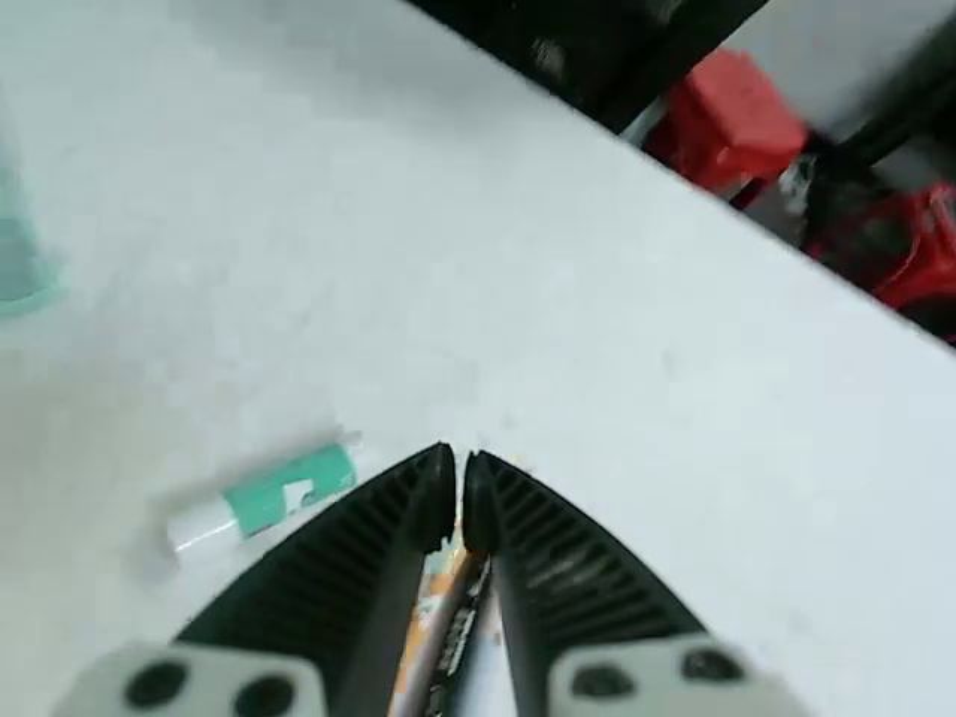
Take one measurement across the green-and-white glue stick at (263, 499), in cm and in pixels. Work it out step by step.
Real span ≈ 1.9 cm
Edge pixels: (252, 477), (275, 523)
Apparent span = sqrt((275 - 252)^2 + (523 - 477)^2) = 51 px
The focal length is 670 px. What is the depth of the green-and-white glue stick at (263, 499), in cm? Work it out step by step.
Distance = focal length * real span / apparent span = 670 * 1.9 / 51 = 25.0 cm
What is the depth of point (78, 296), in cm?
26.5
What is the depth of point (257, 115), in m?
0.343
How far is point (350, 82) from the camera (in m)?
0.383
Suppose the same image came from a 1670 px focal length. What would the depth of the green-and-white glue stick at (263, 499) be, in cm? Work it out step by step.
Distance = focal length * real span / apparent span = 1670 * 1.9 / 51 = 62.2 cm
